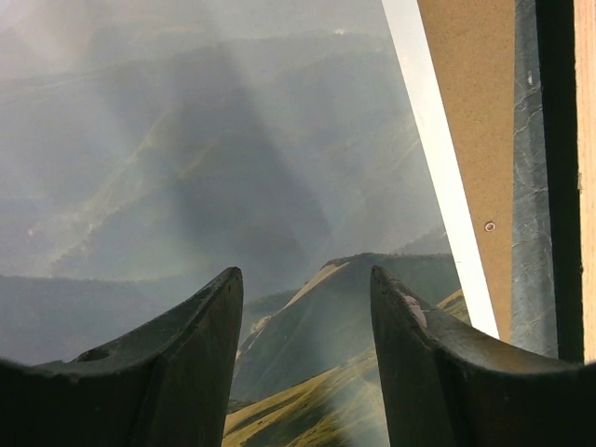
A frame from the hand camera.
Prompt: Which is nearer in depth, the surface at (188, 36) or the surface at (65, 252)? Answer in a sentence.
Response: Pretty sure it's the surface at (188, 36).

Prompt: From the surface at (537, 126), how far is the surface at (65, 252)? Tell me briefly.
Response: Roughly 21.1 centimetres in a straight line.

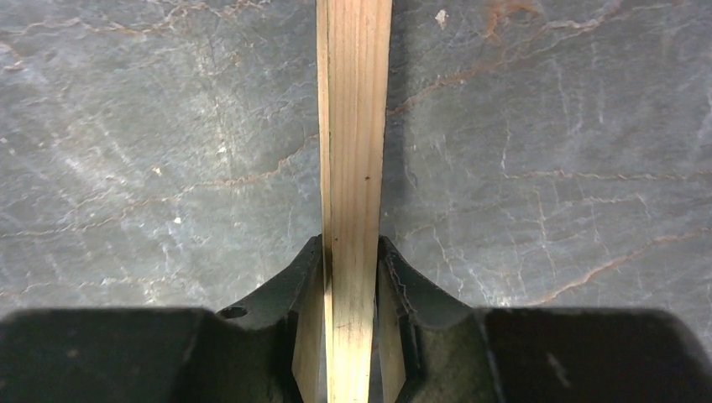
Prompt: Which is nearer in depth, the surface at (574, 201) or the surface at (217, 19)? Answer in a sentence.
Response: Pretty sure it's the surface at (217, 19).

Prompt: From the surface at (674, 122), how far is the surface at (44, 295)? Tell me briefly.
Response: Roughly 29.4 centimetres in a straight line.

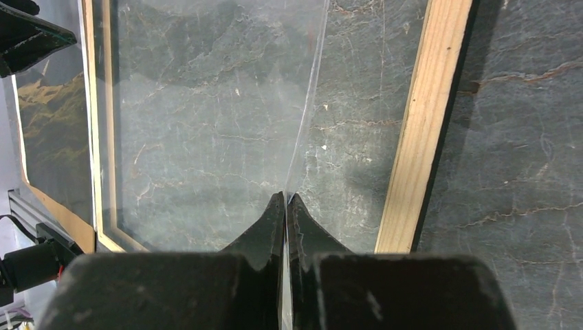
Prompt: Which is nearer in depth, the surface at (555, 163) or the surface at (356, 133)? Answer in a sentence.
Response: Pretty sure it's the surface at (555, 163).

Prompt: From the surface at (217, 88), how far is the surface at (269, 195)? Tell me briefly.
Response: Roughly 9.1 centimetres in a straight line.

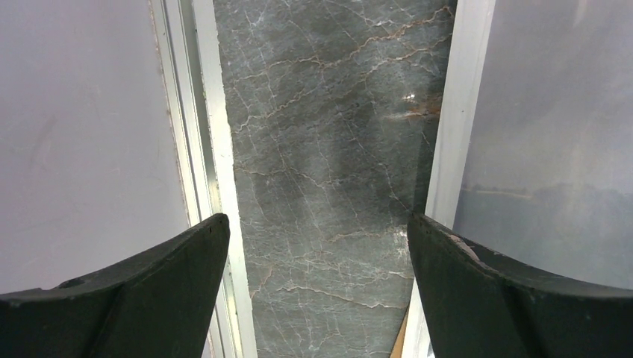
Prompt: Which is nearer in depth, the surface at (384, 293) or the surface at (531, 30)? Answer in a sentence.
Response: Pretty sure it's the surface at (531, 30).

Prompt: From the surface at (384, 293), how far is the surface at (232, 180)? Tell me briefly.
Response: Roughly 10.4 centimetres in a straight line.

